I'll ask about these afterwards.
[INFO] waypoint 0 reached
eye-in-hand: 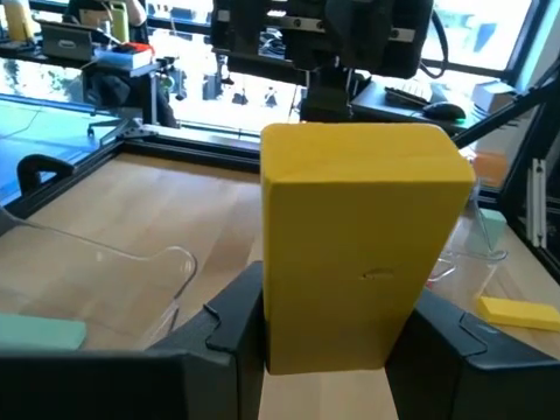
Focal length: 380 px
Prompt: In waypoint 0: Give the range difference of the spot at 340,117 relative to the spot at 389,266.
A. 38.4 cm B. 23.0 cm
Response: A.

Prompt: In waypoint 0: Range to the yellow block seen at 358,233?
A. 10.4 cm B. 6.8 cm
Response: B.

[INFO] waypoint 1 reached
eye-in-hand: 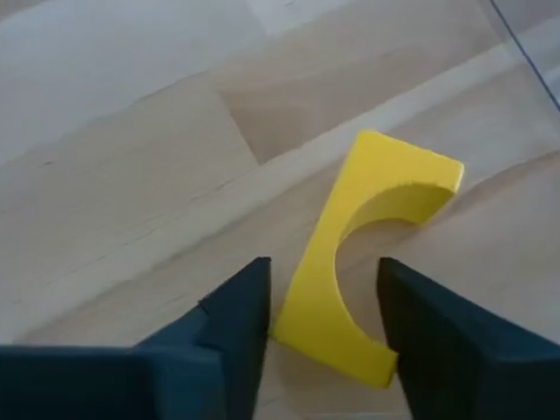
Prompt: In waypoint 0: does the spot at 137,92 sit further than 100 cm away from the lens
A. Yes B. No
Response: A.

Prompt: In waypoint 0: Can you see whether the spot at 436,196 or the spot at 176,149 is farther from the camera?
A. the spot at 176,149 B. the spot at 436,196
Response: A.

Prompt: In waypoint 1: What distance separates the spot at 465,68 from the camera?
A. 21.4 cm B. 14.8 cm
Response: B.

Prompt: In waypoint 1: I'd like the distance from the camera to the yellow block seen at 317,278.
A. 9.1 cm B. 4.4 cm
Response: A.

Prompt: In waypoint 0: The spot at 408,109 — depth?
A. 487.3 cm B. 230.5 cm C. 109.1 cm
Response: C.

